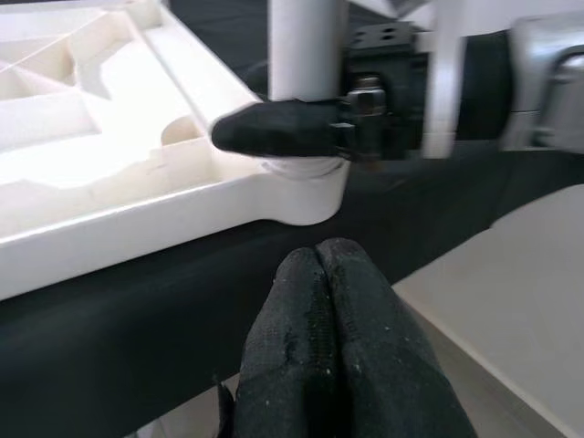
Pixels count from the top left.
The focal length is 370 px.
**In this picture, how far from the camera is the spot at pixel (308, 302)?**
About 6.9 centimetres.

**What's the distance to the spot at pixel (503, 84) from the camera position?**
About 16.3 centimetres.

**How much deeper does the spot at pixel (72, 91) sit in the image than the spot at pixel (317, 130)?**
About 10.0 centimetres.

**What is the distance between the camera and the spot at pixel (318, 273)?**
About 7.8 centimetres.

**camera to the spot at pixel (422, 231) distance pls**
About 29.9 centimetres.

